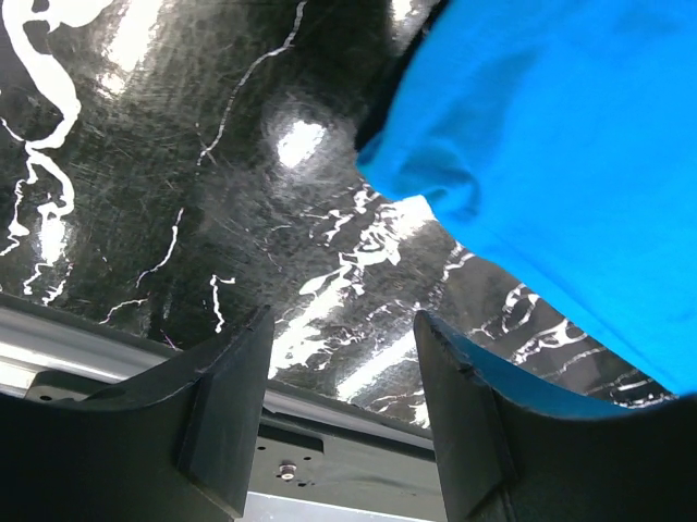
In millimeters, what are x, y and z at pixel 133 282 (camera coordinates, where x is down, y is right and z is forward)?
(8, -102, 198)

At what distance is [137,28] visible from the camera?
0.414 ft

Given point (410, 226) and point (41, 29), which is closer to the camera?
point (41, 29)

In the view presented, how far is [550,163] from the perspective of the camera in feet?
0.534

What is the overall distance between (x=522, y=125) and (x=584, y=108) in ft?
0.074

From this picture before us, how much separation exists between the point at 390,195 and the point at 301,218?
0.040 meters

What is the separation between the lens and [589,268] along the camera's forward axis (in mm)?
213

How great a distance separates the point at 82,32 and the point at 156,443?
0.127m

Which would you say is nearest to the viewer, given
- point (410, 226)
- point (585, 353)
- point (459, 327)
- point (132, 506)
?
point (132, 506)

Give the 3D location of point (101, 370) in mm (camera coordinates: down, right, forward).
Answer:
(62, -145, 245)

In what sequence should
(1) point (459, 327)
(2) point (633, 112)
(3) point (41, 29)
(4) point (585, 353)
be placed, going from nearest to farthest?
(3) point (41, 29)
(2) point (633, 112)
(1) point (459, 327)
(4) point (585, 353)

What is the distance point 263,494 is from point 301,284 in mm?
275

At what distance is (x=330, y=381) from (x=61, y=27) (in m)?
0.219

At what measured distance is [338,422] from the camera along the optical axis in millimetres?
319

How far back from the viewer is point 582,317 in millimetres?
239

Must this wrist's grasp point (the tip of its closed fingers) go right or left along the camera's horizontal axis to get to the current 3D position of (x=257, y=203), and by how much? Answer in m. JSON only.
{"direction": "left", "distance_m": 0.036}

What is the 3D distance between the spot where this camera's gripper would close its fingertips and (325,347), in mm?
102

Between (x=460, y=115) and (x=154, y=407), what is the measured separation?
5.02 inches

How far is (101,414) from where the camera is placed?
4.8cm

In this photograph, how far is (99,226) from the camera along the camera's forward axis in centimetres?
17.5

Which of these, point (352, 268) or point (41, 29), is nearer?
point (41, 29)

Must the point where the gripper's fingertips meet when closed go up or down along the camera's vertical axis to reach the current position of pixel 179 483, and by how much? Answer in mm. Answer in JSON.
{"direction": "down", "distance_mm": 17}

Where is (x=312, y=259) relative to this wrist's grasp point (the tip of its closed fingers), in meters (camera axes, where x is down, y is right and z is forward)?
(-0.022, -0.016, 0.048)

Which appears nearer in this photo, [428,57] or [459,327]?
[428,57]

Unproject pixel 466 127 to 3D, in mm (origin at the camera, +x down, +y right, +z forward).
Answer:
(-47, 40, 146)

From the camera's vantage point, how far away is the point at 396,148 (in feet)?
0.497

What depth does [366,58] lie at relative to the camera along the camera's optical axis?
0.453 ft
